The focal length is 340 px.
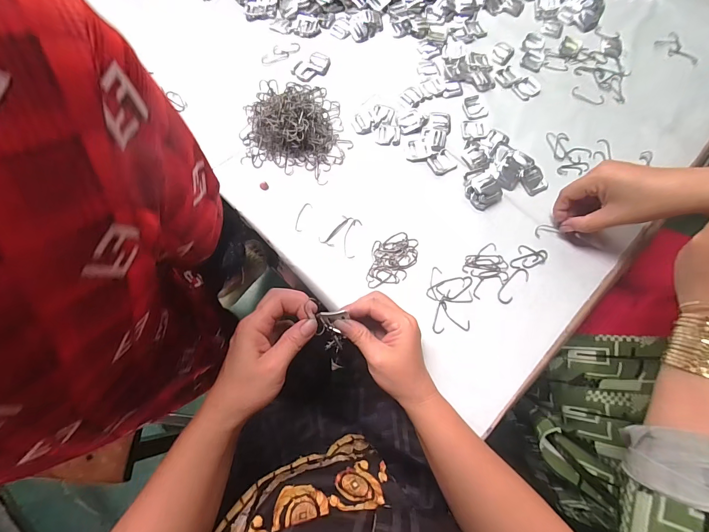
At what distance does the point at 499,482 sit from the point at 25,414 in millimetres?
347

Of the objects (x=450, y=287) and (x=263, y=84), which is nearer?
(x=450, y=287)

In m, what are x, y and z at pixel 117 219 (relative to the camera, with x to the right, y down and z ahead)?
(-0.123, -0.024, 0.176)

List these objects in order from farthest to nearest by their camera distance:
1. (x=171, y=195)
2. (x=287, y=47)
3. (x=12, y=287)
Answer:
(x=287, y=47) → (x=171, y=195) → (x=12, y=287)

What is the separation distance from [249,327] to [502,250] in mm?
311

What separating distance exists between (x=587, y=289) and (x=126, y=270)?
18.09 inches

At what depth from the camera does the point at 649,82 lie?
0.504 m

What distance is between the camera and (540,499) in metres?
0.297

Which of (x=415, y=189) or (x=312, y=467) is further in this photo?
(x=415, y=189)

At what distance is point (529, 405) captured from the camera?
48.6 cm

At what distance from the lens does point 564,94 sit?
49.6cm

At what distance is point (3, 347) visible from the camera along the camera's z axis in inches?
6.04

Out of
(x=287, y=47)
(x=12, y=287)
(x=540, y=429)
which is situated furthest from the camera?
(x=287, y=47)

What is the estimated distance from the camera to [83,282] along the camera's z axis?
0.563ft

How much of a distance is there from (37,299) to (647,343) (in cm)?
52.9

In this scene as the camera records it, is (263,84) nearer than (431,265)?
No

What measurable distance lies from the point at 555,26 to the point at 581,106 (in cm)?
16.1

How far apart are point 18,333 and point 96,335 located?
42mm

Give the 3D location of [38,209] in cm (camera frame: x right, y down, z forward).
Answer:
(-13.3, -2.4, 14.2)

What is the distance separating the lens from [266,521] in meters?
0.308

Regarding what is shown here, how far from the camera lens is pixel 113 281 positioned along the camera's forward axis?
0.618ft

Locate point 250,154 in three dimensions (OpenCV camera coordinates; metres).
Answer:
(-0.141, -0.151, 0.459)

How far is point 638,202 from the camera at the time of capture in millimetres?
346
